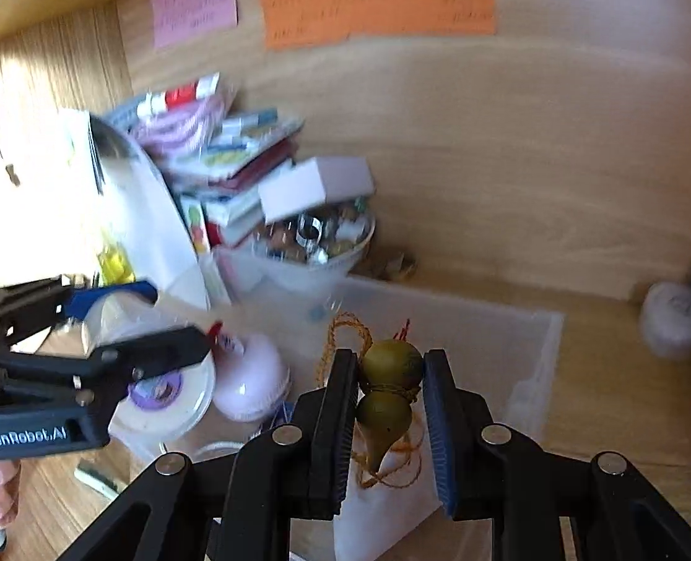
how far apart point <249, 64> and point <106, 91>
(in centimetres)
The actual distance between point <249, 64> and point <106, 91> is close to 23.9 centimetres.
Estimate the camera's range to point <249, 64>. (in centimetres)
The z-distance from the camera to point <249, 64> is 32.0 centimetres.
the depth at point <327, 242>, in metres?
From the viewpoint of this photo, point <327, 242> is 0.305 metres away.
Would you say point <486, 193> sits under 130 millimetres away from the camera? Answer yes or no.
No
